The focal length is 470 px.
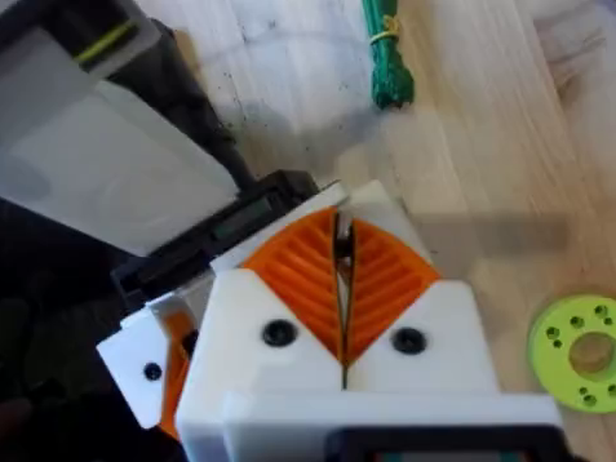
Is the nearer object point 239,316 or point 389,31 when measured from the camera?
point 239,316

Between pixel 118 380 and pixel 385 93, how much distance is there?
27.4 centimetres

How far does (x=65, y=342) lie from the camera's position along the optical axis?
1.453m

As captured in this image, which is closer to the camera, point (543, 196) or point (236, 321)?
point (236, 321)

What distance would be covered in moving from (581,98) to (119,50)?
35.3 cm

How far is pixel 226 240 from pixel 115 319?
1327 mm

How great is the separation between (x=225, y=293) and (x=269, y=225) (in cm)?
5.9

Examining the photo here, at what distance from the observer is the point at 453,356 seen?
0.132 meters

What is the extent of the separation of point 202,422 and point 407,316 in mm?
67

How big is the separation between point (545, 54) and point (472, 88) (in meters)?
0.061

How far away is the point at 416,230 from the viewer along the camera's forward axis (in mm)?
387

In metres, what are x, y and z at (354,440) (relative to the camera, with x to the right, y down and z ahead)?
(0.010, 0.045, 0.101)

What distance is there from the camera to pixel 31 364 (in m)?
1.472

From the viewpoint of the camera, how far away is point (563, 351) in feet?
1.144

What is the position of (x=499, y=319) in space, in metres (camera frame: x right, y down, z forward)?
(0.154, 0.072, 0.376)

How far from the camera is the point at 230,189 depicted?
0.705 ft

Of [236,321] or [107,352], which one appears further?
[107,352]

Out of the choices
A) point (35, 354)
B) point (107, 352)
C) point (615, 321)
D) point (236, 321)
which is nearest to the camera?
point (236, 321)

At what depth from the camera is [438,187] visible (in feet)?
1.255

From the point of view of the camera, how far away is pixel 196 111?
0.235 meters

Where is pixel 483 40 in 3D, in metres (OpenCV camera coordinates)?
(0.141, -0.153, 0.371)

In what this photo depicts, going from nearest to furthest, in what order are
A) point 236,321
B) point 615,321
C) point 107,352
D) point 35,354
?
1. point 236,321
2. point 107,352
3. point 615,321
4. point 35,354

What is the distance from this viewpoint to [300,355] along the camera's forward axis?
0.133 meters
